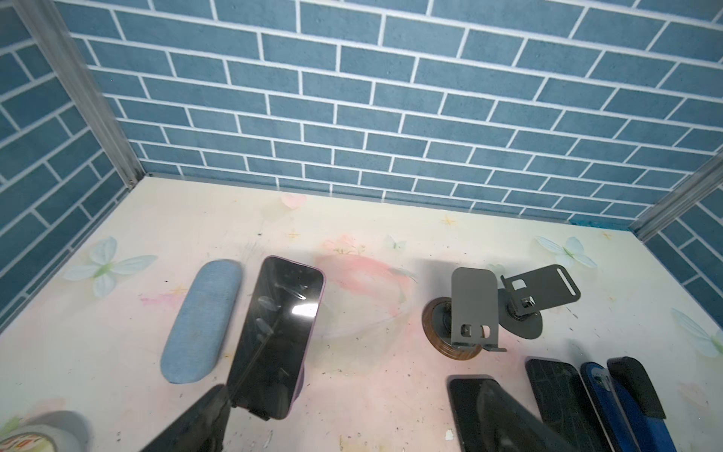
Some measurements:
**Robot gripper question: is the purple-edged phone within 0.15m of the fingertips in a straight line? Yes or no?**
No.

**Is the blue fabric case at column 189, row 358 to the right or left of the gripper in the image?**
left

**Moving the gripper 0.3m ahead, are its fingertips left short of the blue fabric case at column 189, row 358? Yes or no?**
No.

